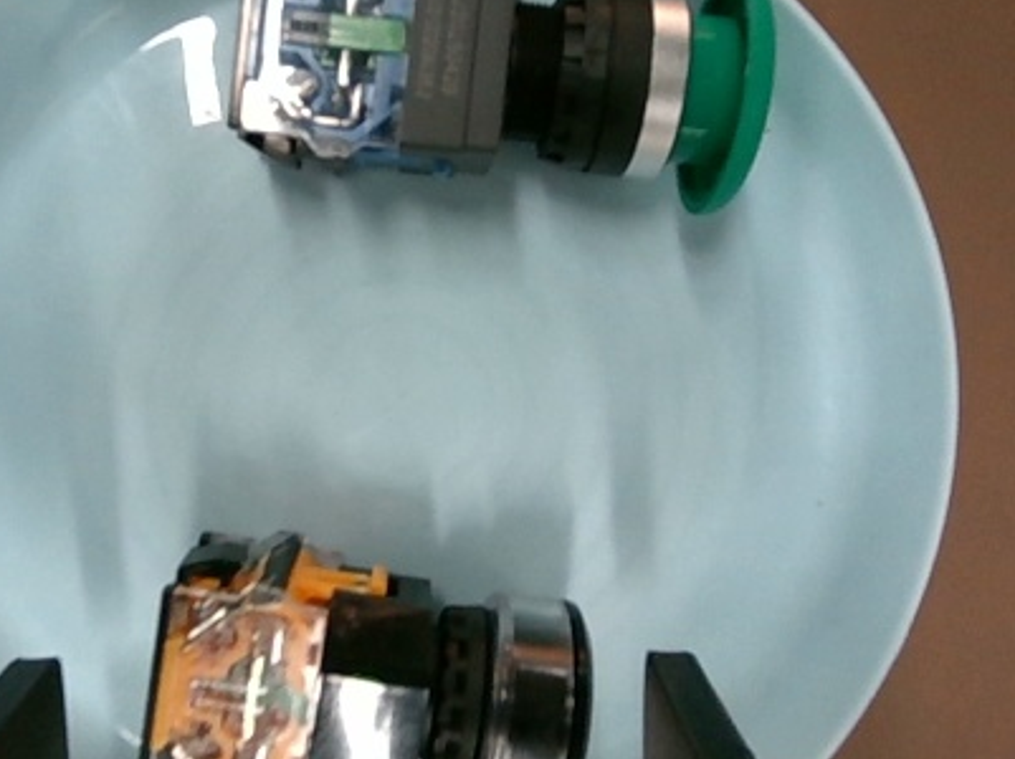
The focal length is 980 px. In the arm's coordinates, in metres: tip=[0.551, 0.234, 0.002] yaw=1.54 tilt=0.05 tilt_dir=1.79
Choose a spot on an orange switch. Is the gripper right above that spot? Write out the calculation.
Orange switch: at (337, 686)
Spot straight below the gripper: (359, 674)
Offset right in the picture ≈ -0.002 m
Offset up in the picture ≈ 0.009 m
Picture right, in the arm's axes = (cos(yaw), sin(yaw)) = (cos(1.54), sin(1.54)) = (0.031, 1.000)
Picture up, in the arm's axes = (-sin(yaw), cos(yaw)) = (-1.000, 0.031)
Move = offset right × picture right + offset up × picture up = -0.002 × (0.031, 1.000) + 0.009 × (-1.000, 0.031) = (-0.009, -0.002) m
New position = tip + move = (0.551, 0.234) + (-0.009, -0.002) = (0.542, 0.232) m
Length of the move = √((-0.009)² + (-0.002)²) = 0.009 m
Lined up (within 0.02 m)? 0.009 < 0.02, so yes
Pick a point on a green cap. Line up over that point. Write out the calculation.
Green cap: at (725, 92)
Spot straight below the gripper: (359, 674)
Offset right in the picture ≈ 0.055 m
Offset up in the picture ≈ 0.094 m
Picture right, in the arm's axes = (cos(yaw), sin(yaw)) = (cos(1.54), sin(1.54)) = (0.031, 1.000)
Picture up, in the arm's axes = (-sin(yaw), cos(yaw)) = (-1.000, 0.031)
Move = offset right × picture right + offset up × picture up = 0.055 × (0.031, 1.000) + 0.094 × (-1.000, 0.031) = (-0.092, 0.058) m
New position = tip + move = (0.551, 0.234) + (-0.092, 0.058) = (0.459, 0.292) m
Length of the move = √((-0.092)² + 0.058²) = 0.109 m
Lined up before the move (within 0.02 m)? 0.109 ≥ 0.02, so no
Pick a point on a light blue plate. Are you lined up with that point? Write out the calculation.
Light blue plate: at (363, 370)
Spot straight below the gripper: (359, 674)
Offset right in the picture ≈ 0.001 m
Offset up in the picture ≈ 0.050 m
Picture right, in the arm's axes = (cos(yaw), sin(yaw)) = (cos(1.54), sin(1.54)) = (0.031, 1.000)
Picture up, in the arm's axes = (-sin(yaw), cos(yaw)) = (-1.000, 0.031)
Move = offset right × picture right + offset up × picture up = 0.001 × (0.031, 1.000) + 0.050 × (-1.000, 0.031) = (-0.050, 0.003) m
New position = tip + move = (0.551, 0.234) + (-0.050, 0.003) = (0.501, 0.237) m
Length of the move = √((-0.050)² + 0.003²) = 0.050 m
Lined up (within 0.02 m)? 0.050 ≥ 0.02, so no
